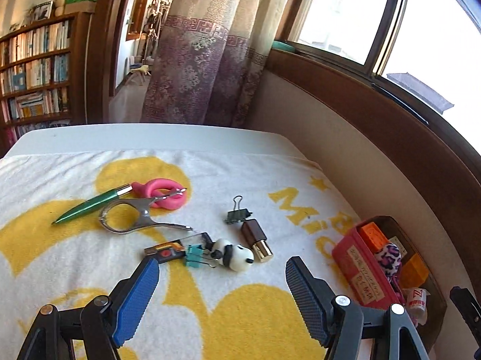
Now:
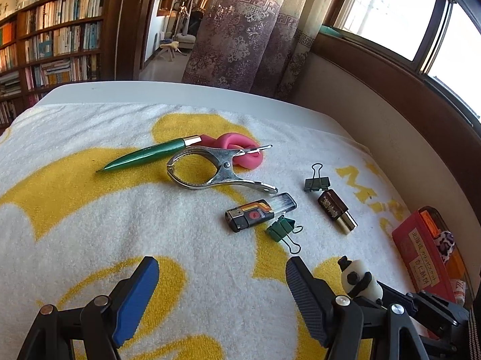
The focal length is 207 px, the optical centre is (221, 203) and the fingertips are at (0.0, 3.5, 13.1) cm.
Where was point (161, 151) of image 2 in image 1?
[98, 203]
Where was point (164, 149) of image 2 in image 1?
[101, 201]
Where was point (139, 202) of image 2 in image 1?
[82, 247]
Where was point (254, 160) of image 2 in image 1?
[176, 201]
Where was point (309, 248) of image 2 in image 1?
[221, 278]
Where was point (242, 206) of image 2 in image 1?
[156, 246]
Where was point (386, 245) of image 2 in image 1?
[320, 265]
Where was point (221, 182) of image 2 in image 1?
[140, 227]
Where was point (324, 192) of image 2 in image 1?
[243, 223]
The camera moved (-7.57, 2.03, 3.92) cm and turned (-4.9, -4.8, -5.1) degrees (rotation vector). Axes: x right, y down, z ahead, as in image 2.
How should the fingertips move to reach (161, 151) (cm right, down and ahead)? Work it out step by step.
In image 1: (98, 203)
Lens distortion: too large to triangulate
Estimated depth ≈ 20.9 cm
Right of the camera ≈ -6.5 cm
Down from the camera ≈ -5.6 cm
Offset = (right, down, depth) - fingertips = (-6.5, -5.6, 20.9) - (0.0, 3.5, 13.1) = (-6.5, -9.1, 7.8) cm
Would the fingertips close on that exact spot? no
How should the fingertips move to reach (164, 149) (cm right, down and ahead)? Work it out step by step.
In image 1: (101, 201)
Lens distortion: too large to triangulate
Estimated depth ≈ 21.1 cm
Right of the camera ≈ -6.1 cm
Down from the camera ≈ -5.8 cm
Offset = (right, down, depth) - fingertips = (-6.1, -5.8, 21.1) - (0.0, 3.5, 13.1) = (-6.1, -9.3, 8.0) cm
Would the fingertips close on that exact spot? no
